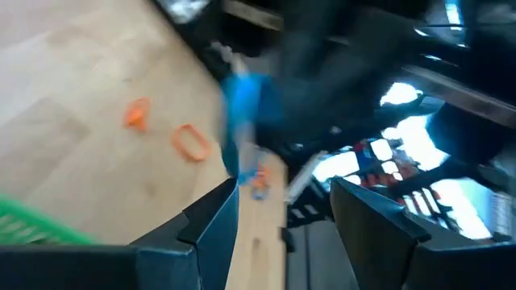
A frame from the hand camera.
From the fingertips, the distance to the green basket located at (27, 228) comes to 0.157 meters.
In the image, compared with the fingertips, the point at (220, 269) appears lower.
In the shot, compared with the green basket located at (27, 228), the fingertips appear higher.
